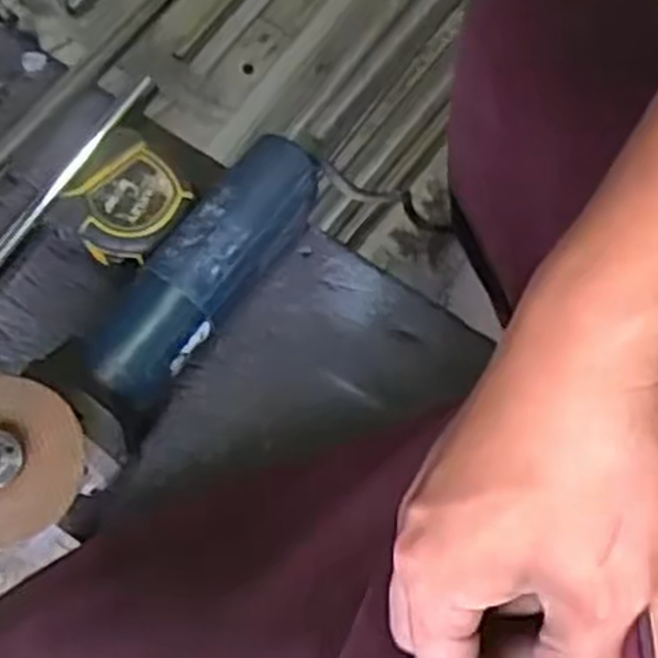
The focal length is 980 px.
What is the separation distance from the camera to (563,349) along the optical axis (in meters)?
0.283

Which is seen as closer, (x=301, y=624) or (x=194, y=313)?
(x=301, y=624)

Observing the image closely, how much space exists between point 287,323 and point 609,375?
0.366 metres

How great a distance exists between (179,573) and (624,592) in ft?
0.900

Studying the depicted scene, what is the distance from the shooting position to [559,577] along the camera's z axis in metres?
0.287

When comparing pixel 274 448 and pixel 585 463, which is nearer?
pixel 585 463

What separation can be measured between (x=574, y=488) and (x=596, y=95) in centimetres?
43.0

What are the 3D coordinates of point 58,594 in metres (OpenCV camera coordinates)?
(-0.144, 0.141, 0.520)

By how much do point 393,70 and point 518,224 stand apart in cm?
49.9

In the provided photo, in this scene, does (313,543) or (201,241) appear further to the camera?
(201,241)

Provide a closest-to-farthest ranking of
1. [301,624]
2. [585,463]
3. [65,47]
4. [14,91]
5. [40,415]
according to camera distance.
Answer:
[585,463] < [301,624] < [40,415] < [14,91] < [65,47]

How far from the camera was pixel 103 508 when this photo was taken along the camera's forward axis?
57.7 cm

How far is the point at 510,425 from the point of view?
29.4 cm

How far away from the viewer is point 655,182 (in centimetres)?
28.1

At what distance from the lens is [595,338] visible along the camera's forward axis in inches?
10.98

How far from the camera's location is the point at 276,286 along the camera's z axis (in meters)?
0.635

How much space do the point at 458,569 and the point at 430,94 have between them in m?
0.888

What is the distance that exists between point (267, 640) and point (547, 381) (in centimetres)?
21.2

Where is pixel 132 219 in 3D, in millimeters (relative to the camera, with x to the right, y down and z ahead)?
(-120, -67, 604)

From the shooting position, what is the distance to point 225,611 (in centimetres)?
46.2

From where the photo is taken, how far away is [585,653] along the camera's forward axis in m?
0.303

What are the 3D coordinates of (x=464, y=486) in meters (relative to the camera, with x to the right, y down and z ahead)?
(0.042, 0.049, 0.301)

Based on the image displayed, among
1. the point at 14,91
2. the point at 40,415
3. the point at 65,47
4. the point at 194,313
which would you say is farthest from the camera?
the point at 65,47
